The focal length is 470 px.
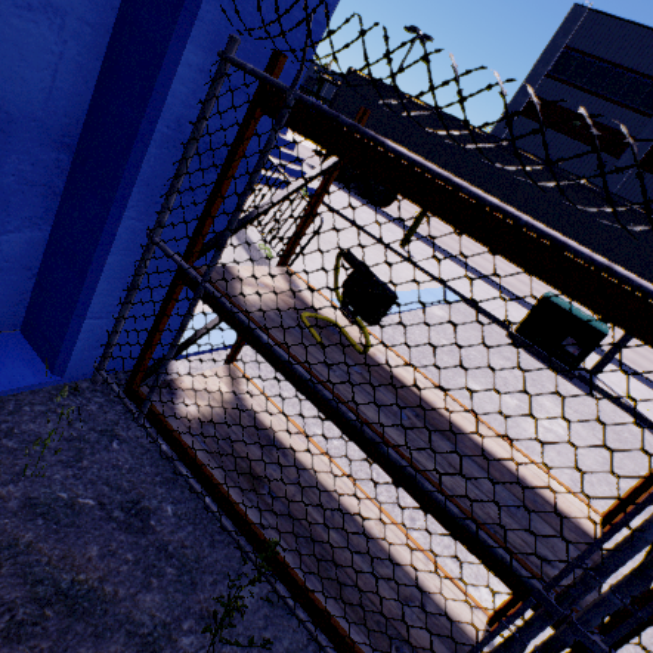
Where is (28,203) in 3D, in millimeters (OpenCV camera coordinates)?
(-1683, -695, 2457)

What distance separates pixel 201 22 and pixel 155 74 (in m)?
0.31

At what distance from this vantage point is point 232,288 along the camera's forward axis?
2.74m

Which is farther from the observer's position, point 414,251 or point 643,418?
point 414,251

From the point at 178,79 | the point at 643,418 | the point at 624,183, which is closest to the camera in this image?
the point at 178,79

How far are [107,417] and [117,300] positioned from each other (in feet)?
2.40

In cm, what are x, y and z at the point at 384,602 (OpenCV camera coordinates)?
(30, 153, 275)

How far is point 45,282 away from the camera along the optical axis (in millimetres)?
2744

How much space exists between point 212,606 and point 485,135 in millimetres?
16240

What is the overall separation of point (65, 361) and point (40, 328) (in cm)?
29

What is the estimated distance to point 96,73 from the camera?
7.59ft

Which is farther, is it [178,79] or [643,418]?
[643,418]

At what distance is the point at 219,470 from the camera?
2.86 m

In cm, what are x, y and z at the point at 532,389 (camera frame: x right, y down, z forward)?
(330, 101, 824)

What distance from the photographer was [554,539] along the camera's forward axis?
2.29m

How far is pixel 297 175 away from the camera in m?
13.0

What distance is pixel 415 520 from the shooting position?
367 centimetres

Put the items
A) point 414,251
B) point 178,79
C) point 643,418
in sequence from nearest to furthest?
point 178,79
point 643,418
point 414,251

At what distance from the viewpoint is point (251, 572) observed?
253 cm

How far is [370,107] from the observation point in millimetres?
17264

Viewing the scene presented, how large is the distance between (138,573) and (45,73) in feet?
8.04

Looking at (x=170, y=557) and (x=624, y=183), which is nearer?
(x=170, y=557)

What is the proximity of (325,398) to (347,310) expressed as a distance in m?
0.83
